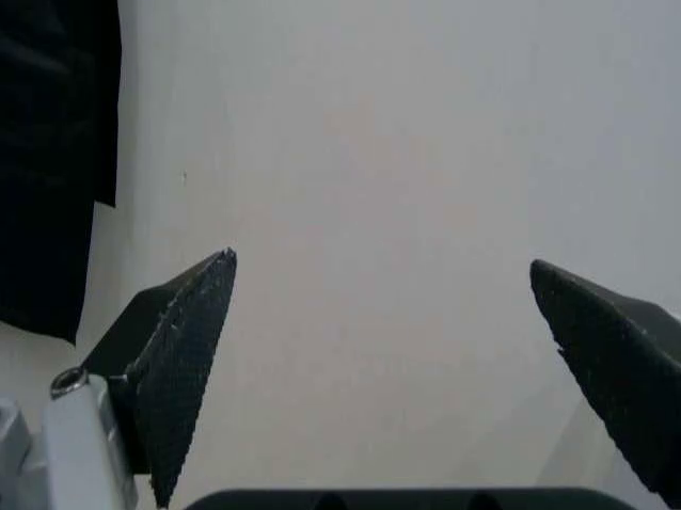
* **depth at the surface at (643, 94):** 45.4 cm
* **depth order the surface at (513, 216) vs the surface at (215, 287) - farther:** The surface at (513, 216)
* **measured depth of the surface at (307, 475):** 48.4 cm
